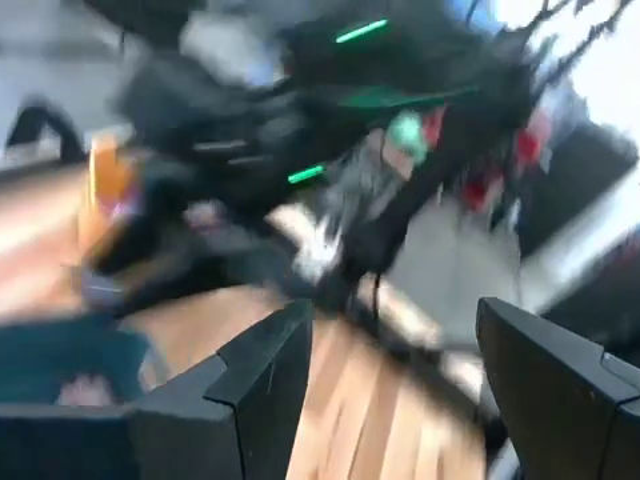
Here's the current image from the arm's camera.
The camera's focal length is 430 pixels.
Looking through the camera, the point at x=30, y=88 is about 2049 mm away.
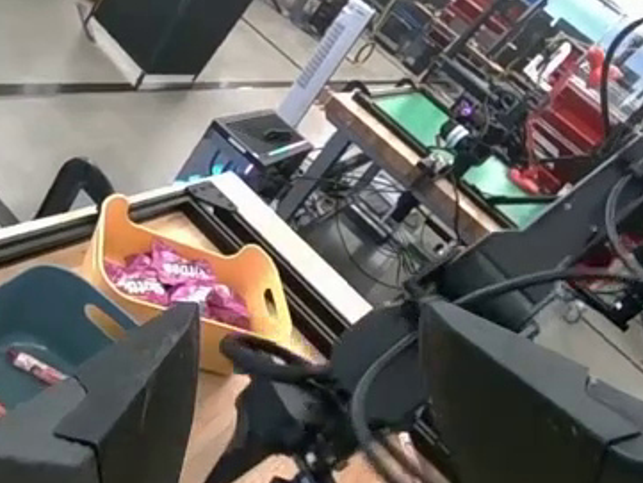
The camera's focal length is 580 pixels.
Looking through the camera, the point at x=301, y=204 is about 1974 mm away.
